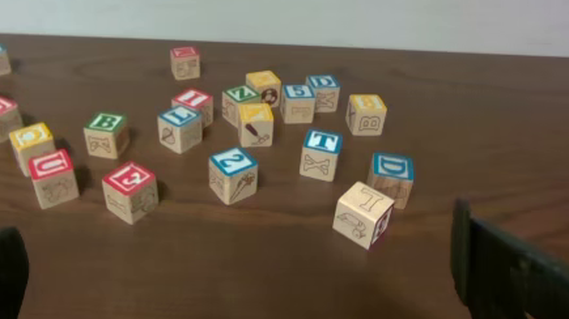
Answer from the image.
Operator: If the image is given a quarter turn counterclockwise, would the red-lettered cube located at x=128, y=183 end up above or below the yellow-topped cube located at x=33, y=141?
Robot: above
Operator: If something were placed exactly halfway between the yellow-topped cube located at x=33, y=141 and the red-lettered cube located at x=128, y=183, would it appear to the right of the yellow-topped cube located at x=33, y=141?
Robot: yes
